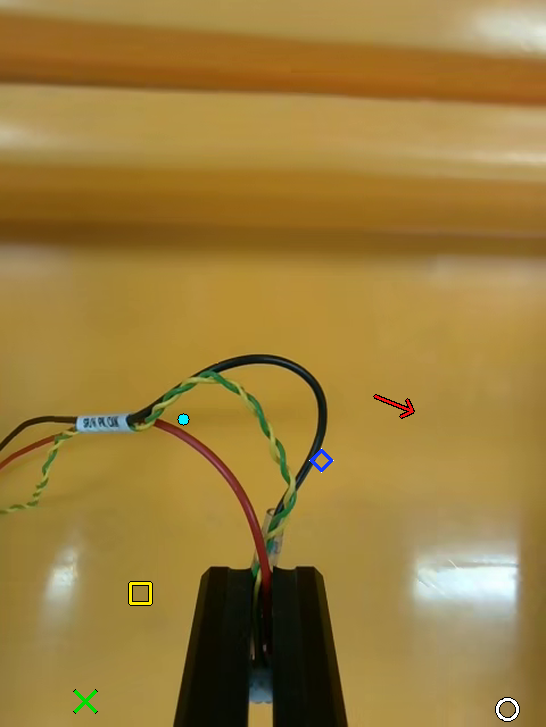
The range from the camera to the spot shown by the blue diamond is 17.5 cm.
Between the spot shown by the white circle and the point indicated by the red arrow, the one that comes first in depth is the point indicated by the red arrow.
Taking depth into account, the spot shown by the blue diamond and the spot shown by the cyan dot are 5.5 cm apart.
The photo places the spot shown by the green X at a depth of 19.2 cm.
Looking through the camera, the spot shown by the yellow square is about 18.3 cm away.
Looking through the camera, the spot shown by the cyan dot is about 16.9 cm away.
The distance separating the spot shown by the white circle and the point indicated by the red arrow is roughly 15.4 cm.
